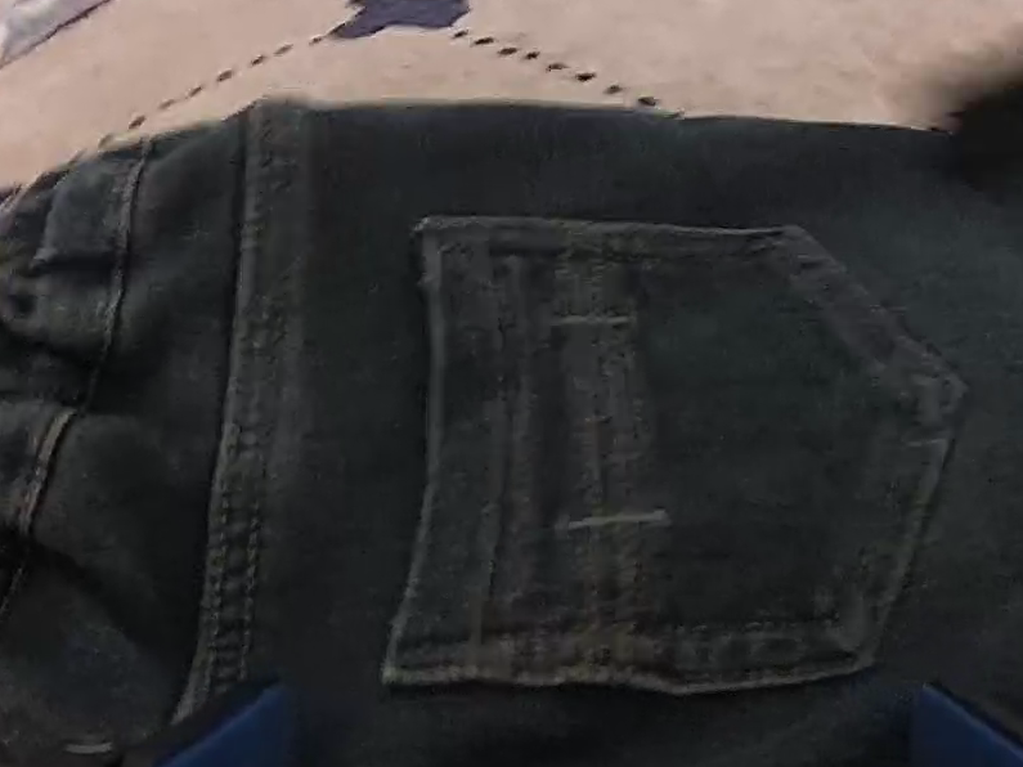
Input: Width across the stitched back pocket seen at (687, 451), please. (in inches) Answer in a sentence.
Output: For the stitched back pocket seen at (687, 451), the width is 4.0 inches.
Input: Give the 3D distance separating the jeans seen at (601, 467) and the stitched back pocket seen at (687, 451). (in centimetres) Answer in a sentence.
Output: The straight-line distance between the jeans seen at (601, 467) and the stitched back pocket seen at (687, 451) is 1.7 centimetres.
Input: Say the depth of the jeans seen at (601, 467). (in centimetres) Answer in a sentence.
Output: The distance from the camera to the jeans seen at (601, 467) is 18.2 centimetres.
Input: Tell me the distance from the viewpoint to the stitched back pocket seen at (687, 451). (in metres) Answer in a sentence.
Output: Relative to the camera, the stitched back pocket seen at (687, 451) sits at a depth of 0.185 metres.
